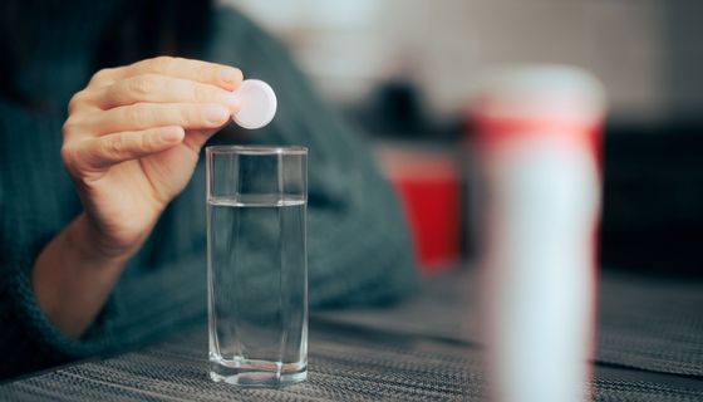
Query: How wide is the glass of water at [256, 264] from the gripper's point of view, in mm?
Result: approx. 51 mm
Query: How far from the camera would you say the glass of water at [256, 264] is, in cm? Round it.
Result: approx. 61 cm
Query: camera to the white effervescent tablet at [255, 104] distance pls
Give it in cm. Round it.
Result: approx. 63 cm
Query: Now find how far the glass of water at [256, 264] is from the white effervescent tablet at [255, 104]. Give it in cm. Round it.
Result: approx. 9 cm
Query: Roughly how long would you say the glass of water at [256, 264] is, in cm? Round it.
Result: approx. 12 cm
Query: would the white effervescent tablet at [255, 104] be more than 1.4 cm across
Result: yes
